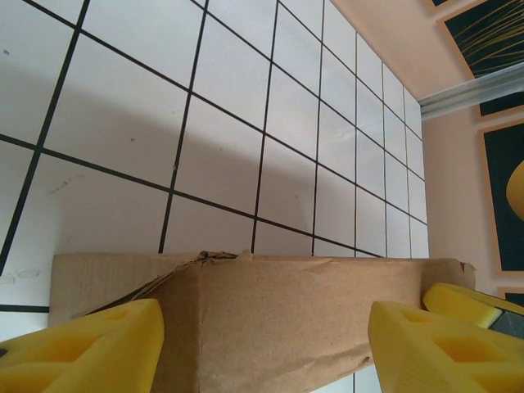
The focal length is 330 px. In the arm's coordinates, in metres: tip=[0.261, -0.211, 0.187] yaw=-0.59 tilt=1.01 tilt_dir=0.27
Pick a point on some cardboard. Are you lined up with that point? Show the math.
Cardboard: pixel (255, 323)
Where the gripper would land if it went straight down: (218, 310)
Error right in the picture ~ 0.016 m
Error up in the picture ~ -0.006 m
Picture right, in the arm's axes = (cos(yaw), sin(yaw)) = (cos(-0.59), sin(-0.59)) = (0.831, -0.556)
Picture up, in the arm's axes = (-sin(yaw), cos(yaw)) = (0.556, 0.831)
Move = error right * picture right + error up * picture up = 0.016 * (0.831, -0.556) + (-0.006) * (0.556, 0.831) = (0.010, -0.014) m
New position = tip + move = (0.261, -0.211) + (0.010, -0.014) = (0.271, -0.225) m
Distance to move = sqrt(0.010**2 + (-0.014)**2) = 0.017 m
Lined up (within 0.02 m)? 0.017 < 0.02, so yes
